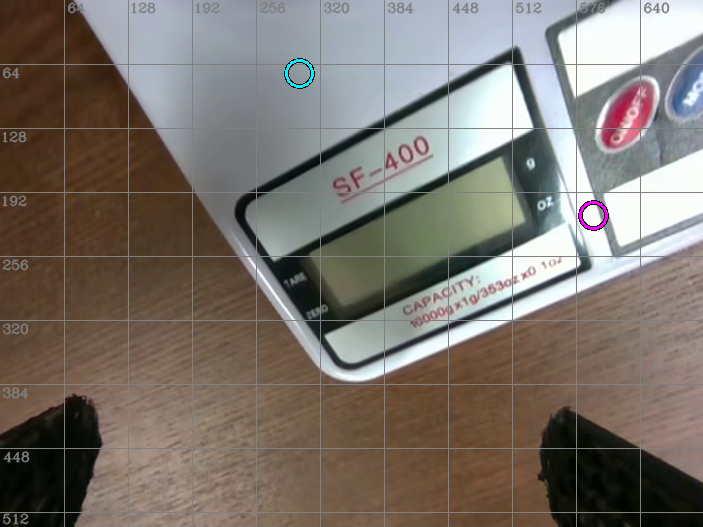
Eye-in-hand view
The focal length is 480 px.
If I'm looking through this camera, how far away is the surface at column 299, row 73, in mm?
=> 97 mm.
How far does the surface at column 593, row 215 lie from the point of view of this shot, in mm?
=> 113 mm.
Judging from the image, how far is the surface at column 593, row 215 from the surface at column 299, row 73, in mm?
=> 74 mm.
